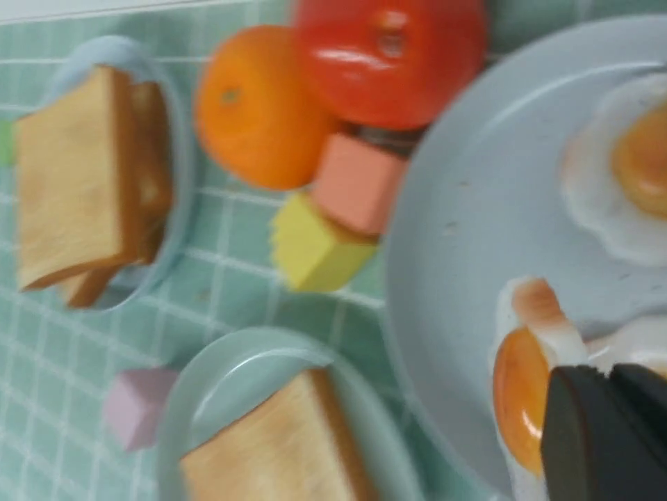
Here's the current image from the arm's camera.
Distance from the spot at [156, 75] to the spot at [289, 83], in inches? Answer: About 6.0 inches apart.
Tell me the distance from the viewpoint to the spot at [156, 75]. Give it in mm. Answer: Roughly 397 millimeters from the viewpoint.
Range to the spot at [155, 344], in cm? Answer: It's about 41.7 centimeters away.
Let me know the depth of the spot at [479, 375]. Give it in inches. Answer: It's roughly 10.6 inches from the lens.
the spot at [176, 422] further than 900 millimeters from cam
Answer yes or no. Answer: no
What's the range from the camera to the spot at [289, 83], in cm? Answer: The spot at [289, 83] sits about 27.8 centimeters away.
